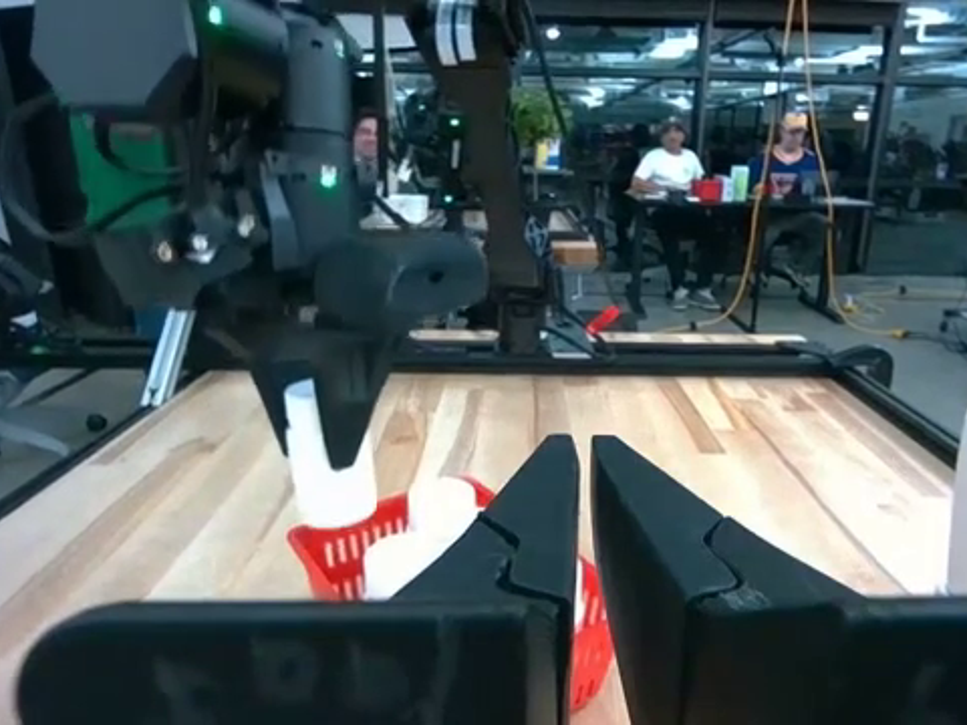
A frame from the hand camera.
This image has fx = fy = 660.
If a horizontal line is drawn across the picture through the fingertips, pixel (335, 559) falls below it.
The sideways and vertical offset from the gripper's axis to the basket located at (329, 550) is 11.4 centimeters to the left and 15.4 centimeters down.
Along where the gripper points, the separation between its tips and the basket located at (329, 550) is 18.5 centimeters.
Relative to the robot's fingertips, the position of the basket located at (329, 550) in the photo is lower.
